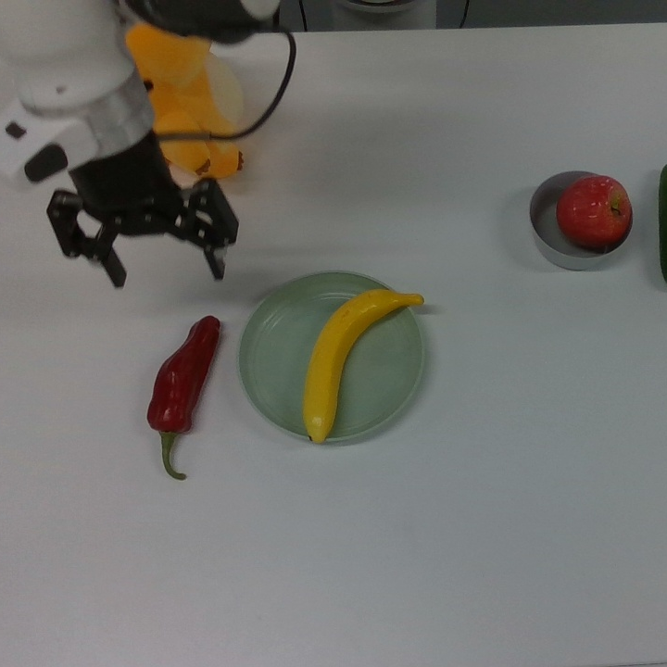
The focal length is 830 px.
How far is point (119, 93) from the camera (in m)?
0.593
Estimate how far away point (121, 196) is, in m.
0.651
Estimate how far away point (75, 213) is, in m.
0.703
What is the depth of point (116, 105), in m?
0.595
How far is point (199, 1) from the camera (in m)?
0.560
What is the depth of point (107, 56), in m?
0.578
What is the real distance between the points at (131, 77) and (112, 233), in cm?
15.7
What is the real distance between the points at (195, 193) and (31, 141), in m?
0.139
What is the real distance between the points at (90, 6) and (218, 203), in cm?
19.7
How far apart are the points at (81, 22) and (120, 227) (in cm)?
19.3
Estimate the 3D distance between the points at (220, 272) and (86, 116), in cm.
20.6
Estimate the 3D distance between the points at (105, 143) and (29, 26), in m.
0.097
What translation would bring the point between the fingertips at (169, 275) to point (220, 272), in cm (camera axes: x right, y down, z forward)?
5.0, -0.2, -0.9
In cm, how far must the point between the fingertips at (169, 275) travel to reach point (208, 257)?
5.6
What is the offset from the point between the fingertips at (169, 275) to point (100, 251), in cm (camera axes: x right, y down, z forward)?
-4.7, -1.8, -4.3
